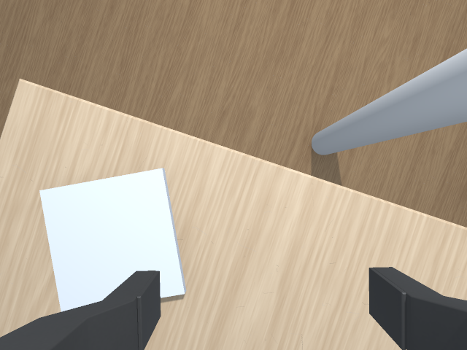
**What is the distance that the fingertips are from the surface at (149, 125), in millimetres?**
approximately 175 millimetres

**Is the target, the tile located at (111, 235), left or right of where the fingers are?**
left

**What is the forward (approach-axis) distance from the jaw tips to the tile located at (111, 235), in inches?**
approximately 4.9 inches

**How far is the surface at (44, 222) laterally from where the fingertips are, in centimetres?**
16.9 centimetres left

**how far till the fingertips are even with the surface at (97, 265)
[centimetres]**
approximately 12.3 centimetres

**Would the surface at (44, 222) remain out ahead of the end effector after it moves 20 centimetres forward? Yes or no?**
no

